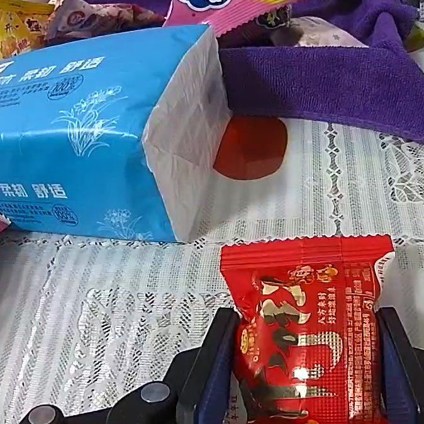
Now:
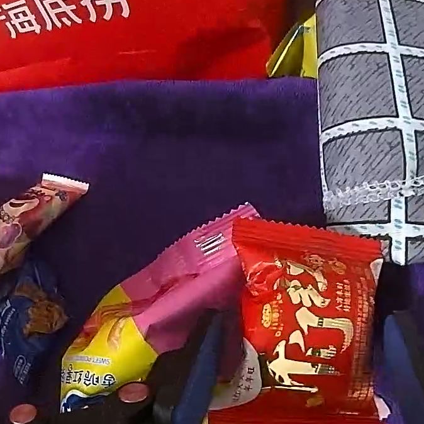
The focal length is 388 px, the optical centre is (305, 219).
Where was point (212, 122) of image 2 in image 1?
out of view
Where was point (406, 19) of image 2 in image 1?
out of view
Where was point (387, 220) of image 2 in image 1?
out of view
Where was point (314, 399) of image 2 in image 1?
moved
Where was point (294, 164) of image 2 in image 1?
out of view
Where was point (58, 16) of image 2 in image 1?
out of view
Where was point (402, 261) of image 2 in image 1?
out of view
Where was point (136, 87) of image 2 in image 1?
out of view
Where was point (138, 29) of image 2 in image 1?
out of view
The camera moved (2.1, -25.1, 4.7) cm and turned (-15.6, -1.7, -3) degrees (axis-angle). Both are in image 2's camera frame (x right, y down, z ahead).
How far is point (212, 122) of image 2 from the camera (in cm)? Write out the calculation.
In image 1: out of view, so can't triangulate
Estimated depth: about 19.6 cm
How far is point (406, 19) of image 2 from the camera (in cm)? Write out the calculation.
In image 1: out of view, so can't triangulate
Estimated depth: about 16.4 cm
